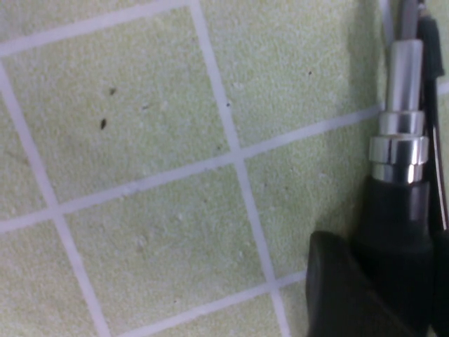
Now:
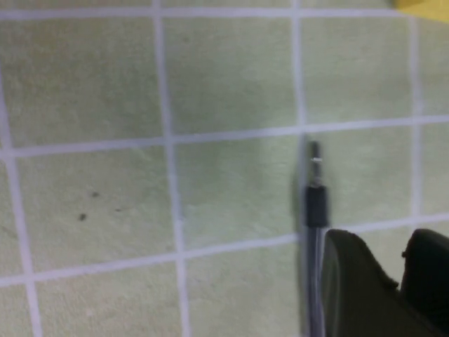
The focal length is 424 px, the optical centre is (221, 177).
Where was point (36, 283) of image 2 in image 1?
[65, 216]
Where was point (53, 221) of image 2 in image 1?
[67, 134]
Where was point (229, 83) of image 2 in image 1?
out of view
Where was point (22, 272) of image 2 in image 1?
[44, 205]
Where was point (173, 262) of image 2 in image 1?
[230, 164]
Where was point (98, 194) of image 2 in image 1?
[116, 90]
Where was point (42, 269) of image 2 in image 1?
[68, 197]
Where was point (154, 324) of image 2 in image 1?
[221, 245]
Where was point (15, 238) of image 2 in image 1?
[27, 163]
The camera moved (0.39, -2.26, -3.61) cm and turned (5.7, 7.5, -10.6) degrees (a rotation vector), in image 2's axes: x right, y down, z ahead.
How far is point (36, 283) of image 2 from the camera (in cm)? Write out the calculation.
Match in image 1: (65, 216)
Lens distortion: small
With the camera's turn undone = (65, 216) rotated by (-5.7, -7.5, 10.6) degrees = (-13, 226)
Disparity in y = 226 − 283 = -57 px
Pixels from centre = 226 − 177 = 49 px
Depth = (focal length × move down − pixels from centre × move ahead) / disparity = (424 × (-2.26) − 49 × (-3.61)) / (-57) = (-958.24 − (-176.89)) / (-57) = -781.35 / (-57) = 13.7 cm
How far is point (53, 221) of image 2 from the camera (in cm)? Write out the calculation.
Match in image 1: (67, 134)
Lens distortion: small
With the camera's turn undone = (67, 134) rotated by (-5.7, -7.5, 10.6) degrees = (10, 141)
Disparity in y = 141 − 221 = -80 px
Pixels from centre = 141 − 177 = -36 px
Depth = (focal length × move down − pixels from centre × move ahead) / disparity = (424 × (-2.26) − (-36) × (-3.61)) / (-80) = (-958.24 − 129.96) / (-80) = -1088.2 / (-80) = 13.6 cm
